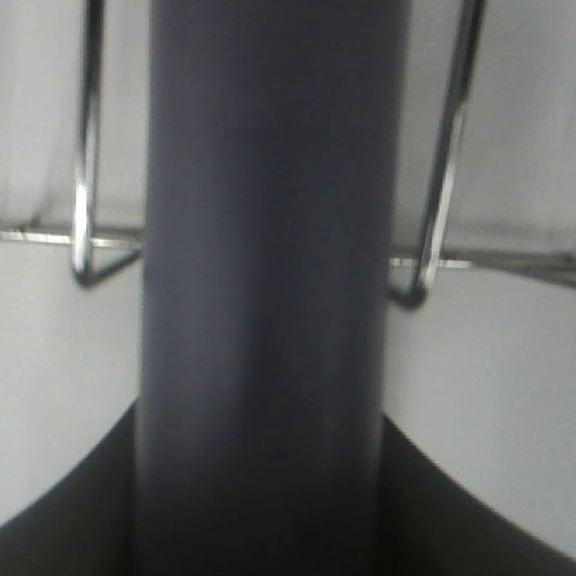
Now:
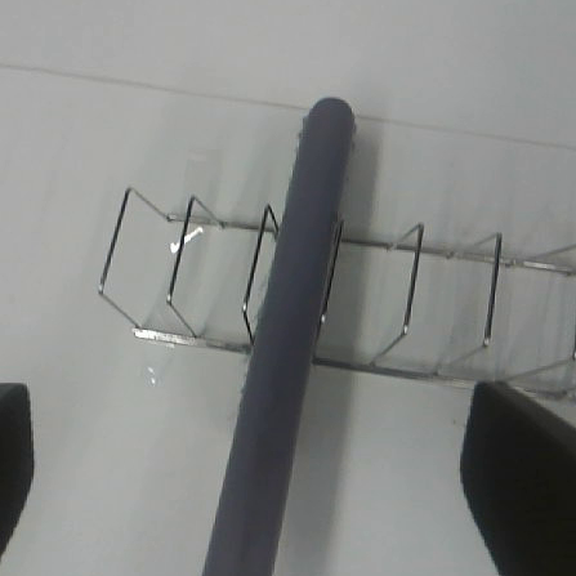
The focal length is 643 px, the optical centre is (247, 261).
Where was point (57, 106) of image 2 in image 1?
out of view
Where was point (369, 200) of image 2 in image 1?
out of view
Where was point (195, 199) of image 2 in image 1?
out of view
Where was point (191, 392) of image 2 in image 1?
[35, 342]
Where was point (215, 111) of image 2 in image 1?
out of view
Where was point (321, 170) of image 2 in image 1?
out of view
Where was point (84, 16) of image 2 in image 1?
out of view
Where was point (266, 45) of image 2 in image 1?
out of view
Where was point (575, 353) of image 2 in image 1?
out of view
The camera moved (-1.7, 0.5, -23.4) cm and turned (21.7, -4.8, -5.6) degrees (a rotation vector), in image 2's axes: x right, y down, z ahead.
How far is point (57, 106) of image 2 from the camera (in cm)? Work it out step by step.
Match in image 1: out of view, so can't triangulate
Estimated depth ~ 46.1 cm
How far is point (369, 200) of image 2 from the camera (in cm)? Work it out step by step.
Match in image 1: out of view, so can't triangulate
Estimated depth ~ 43.1 cm
